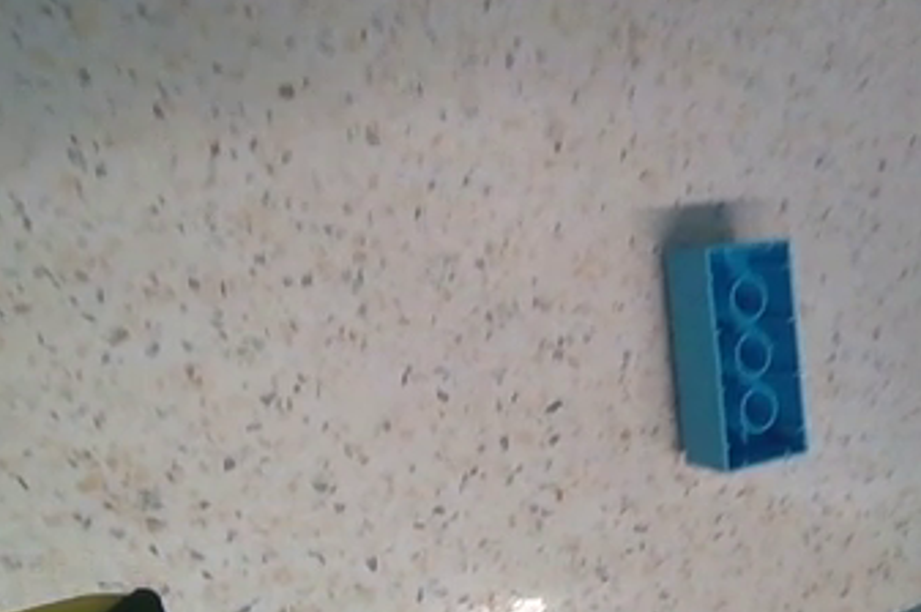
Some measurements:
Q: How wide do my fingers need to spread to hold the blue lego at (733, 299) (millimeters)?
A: 37 millimeters.
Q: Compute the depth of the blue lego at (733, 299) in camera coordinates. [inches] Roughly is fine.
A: 12 inches.
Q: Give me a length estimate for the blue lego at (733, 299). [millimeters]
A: 64 millimeters.
